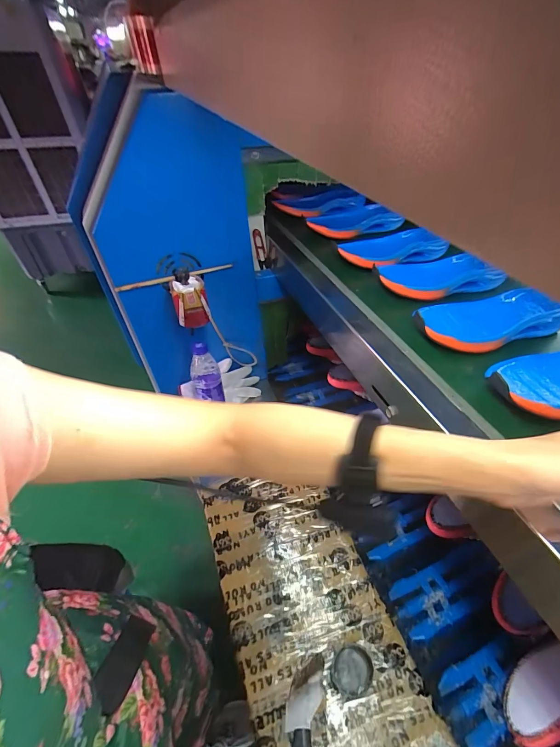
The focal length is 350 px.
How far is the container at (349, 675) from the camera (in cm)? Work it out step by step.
Edges: (351, 643), (351, 699)
True span ≈ 8.2 cm
Span in pixels = 699 − 643 = 56 px
Distance = focal length × true span / span in pixels = 350 × 8.2 / 56 = 51.2 cm
